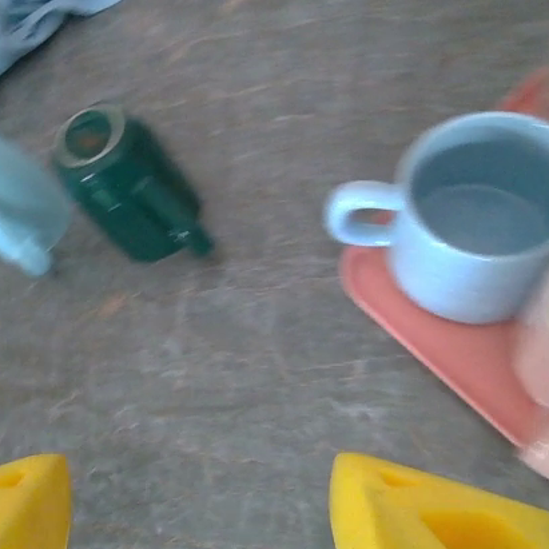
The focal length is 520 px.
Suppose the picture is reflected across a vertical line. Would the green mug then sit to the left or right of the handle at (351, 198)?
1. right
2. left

1

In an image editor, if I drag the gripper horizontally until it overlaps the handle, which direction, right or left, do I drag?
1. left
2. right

2

